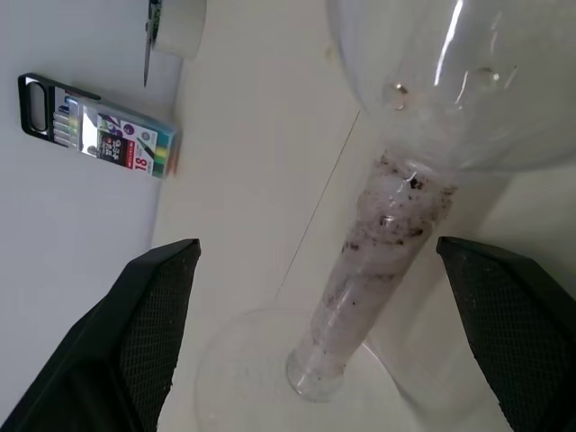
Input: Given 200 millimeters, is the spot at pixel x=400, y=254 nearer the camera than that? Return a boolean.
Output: true
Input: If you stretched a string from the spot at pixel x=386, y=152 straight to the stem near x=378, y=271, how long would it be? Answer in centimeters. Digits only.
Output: 3.2
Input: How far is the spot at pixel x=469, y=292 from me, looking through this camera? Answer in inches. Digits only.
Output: 3.3
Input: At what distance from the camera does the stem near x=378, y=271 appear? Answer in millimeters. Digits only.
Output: 99
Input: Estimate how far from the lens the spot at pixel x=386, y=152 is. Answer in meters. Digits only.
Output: 0.093
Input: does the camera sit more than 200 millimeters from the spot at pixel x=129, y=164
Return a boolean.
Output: true
